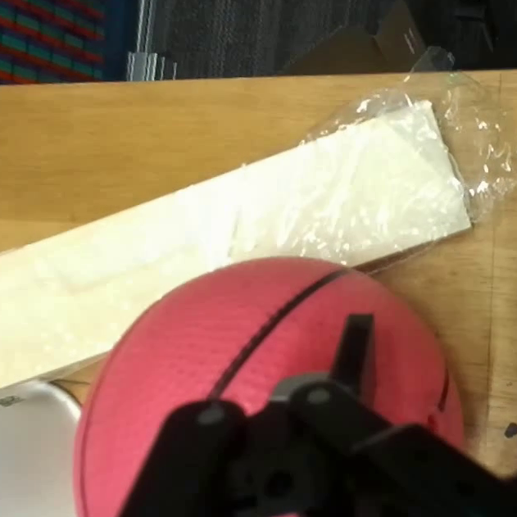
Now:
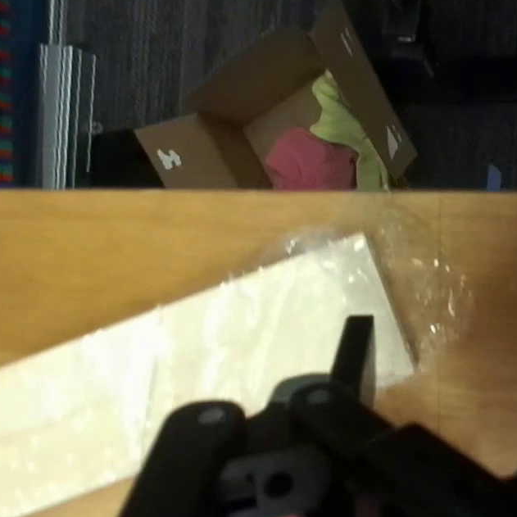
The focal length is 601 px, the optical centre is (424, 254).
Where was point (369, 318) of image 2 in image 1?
on the gripper
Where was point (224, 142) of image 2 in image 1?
hidden
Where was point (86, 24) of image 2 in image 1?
[169, 36]
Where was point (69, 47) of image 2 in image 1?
[153, 55]
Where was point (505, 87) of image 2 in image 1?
out of view
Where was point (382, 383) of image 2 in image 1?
[441, 234]
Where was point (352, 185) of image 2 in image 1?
hidden
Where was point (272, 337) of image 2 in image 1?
[343, 189]
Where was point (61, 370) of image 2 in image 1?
[157, 218]
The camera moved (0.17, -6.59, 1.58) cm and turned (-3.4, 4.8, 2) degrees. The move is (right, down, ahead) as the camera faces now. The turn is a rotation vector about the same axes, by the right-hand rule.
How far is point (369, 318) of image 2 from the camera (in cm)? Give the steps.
In image 1: it moves with the camera, so can't triangulate
Depth ≈ 15.1 cm
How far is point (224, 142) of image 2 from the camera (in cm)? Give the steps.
In image 1: hidden, so can't triangulate
Depth ≈ 102.7 cm
